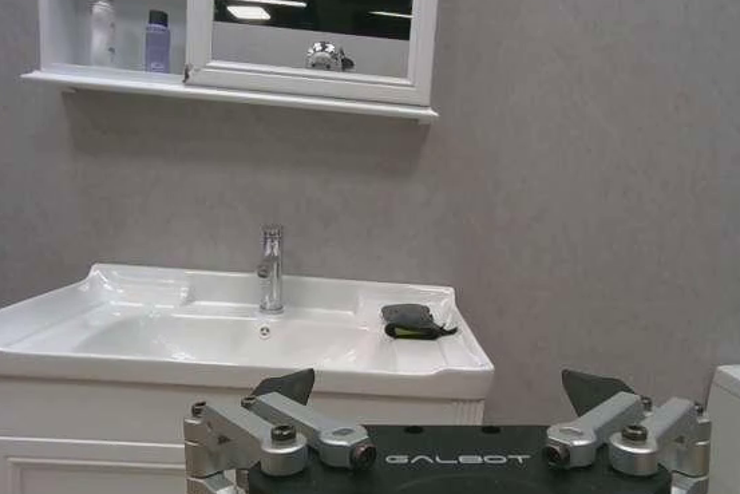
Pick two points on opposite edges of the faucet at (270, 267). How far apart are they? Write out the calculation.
Actual size ~ 19.1 cm
Endpoints: (270, 225), (270, 313)
Apparent size = 313 - 225 = 88 px
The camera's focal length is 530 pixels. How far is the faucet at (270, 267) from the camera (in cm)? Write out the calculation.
Depth = focal length * actual size / apparent size = 530 * 19.1 / 88 = 115.0 cm
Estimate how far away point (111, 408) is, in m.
0.735
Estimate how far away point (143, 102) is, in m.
1.106
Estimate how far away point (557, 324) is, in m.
1.247
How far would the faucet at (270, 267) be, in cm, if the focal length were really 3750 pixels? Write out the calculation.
Depth = focal length * actual size / apparent size = 3750 * 19.1 / 88 = 813.9 cm
